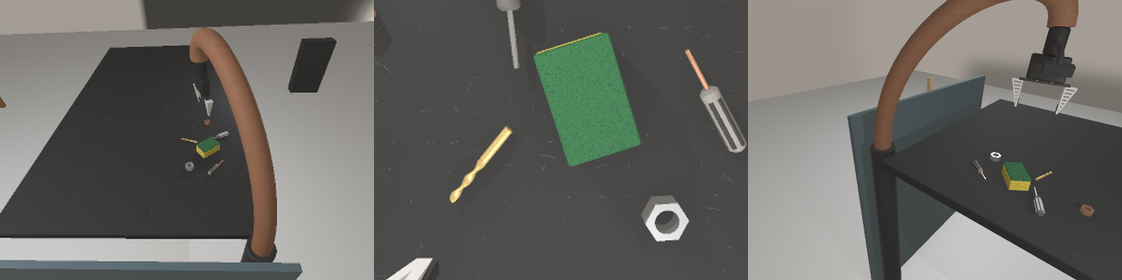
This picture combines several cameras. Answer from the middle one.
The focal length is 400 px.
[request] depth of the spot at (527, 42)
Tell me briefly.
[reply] From where the picture was taken, the spot at (527, 42) is about 12.5 inches away.
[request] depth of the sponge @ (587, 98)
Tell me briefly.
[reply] From where the picture was taken, the sponge @ (587, 98) is about 11.4 inches away.
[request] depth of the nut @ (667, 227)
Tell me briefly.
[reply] From where the picture was taken, the nut @ (667, 227) is about 13.8 inches away.
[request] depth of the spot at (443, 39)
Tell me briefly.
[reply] From where the picture was taken, the spot at (443, 39) is about 12.4 inches away.
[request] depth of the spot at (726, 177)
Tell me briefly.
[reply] From where the picture was taken, the spot at (726, 177) is about 13.7 inches away.
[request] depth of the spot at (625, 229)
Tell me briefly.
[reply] From where the picture was taken, the spot at (625, 229) is about 14.2 inches away.
